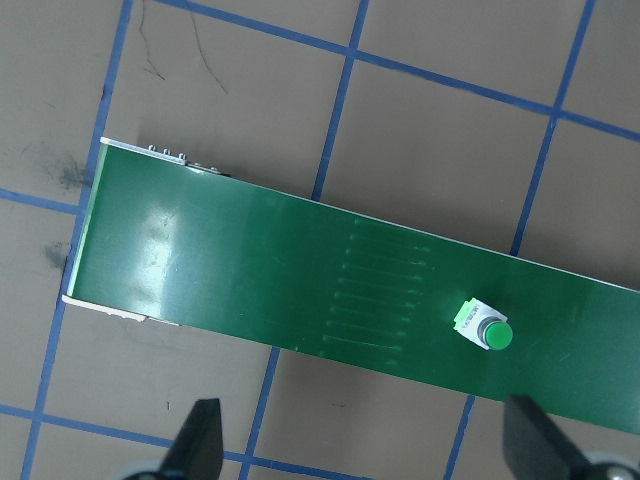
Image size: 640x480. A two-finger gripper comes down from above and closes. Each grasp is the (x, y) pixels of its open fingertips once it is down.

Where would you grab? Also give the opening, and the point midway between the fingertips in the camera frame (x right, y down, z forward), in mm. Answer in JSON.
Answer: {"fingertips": [[464, 349], [497, 299]], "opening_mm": 59, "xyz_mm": [152, 86, 454]}

